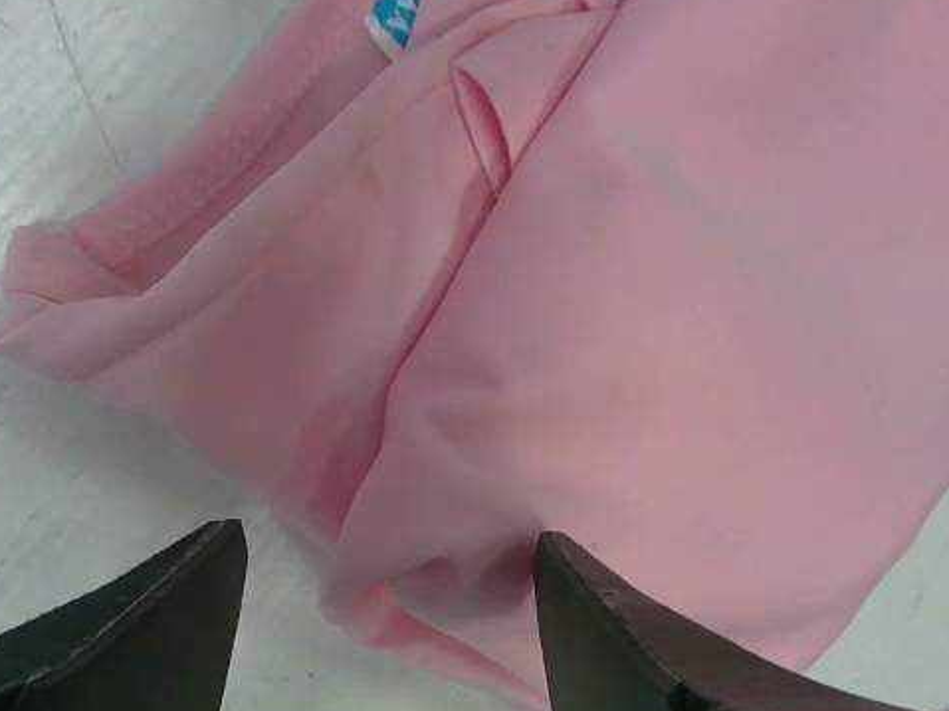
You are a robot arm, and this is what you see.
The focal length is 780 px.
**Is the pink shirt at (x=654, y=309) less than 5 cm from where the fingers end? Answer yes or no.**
no

